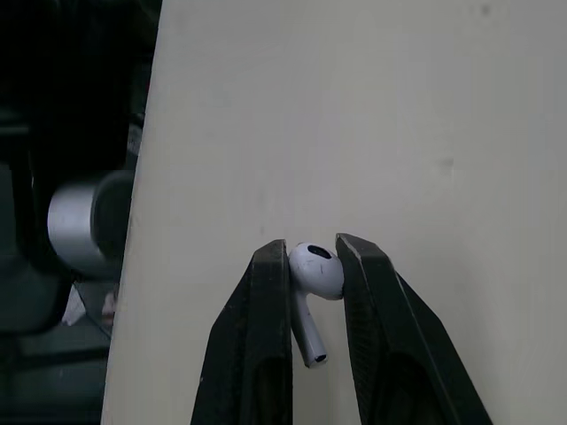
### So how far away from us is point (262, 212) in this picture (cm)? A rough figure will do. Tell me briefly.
Depth: 13 cm.

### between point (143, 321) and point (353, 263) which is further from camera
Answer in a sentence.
Point (143, 321), it's more distant.

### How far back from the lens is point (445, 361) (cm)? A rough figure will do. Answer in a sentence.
The camera is 6 cm from point (445, 361).

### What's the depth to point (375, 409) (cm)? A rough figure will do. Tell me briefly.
Somewhere near 7 cm.

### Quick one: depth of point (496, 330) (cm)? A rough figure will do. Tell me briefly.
Roughly 11 cm from the viewpoint.

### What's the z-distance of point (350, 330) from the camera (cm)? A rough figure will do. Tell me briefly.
About 8 cm.

